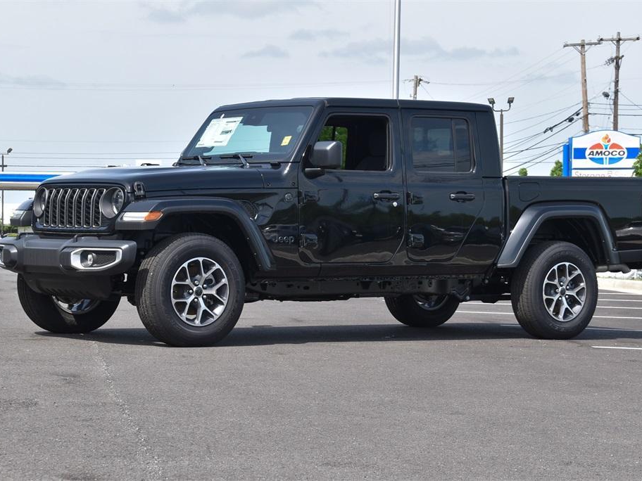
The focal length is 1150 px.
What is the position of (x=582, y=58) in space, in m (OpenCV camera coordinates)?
(11.96, -8.32, 52.30)

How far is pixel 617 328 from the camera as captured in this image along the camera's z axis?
12.7 m

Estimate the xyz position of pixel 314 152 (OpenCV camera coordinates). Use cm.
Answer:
(-5, -71, 927)

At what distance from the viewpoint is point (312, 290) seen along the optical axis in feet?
32.0

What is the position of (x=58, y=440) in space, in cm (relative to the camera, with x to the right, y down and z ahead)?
(-124, 95, 542)

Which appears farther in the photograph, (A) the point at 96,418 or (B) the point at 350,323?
(B) the point at 350,323

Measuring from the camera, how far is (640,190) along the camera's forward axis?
11104 mm

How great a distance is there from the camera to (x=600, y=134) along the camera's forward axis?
137 ft

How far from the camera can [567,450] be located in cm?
553

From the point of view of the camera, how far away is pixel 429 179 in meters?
10.1

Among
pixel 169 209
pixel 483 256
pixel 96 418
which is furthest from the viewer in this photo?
pixel 483 256

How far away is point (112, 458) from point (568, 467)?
80.3 inches

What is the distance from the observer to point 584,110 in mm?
50204

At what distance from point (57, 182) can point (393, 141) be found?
291 cm

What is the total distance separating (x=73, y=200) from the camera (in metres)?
9.18

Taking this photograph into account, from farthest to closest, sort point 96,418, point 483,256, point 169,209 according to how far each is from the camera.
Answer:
point 483,256 → point 169,209 → point 96,418

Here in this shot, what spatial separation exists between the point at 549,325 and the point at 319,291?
2222 millimetres

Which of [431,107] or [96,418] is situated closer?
[96,418]

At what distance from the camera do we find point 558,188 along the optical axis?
34.8 ft

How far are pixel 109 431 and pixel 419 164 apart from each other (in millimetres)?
5168

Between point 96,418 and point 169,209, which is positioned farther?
point 169,209

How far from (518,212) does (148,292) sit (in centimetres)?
362

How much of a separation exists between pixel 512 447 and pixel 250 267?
434cm
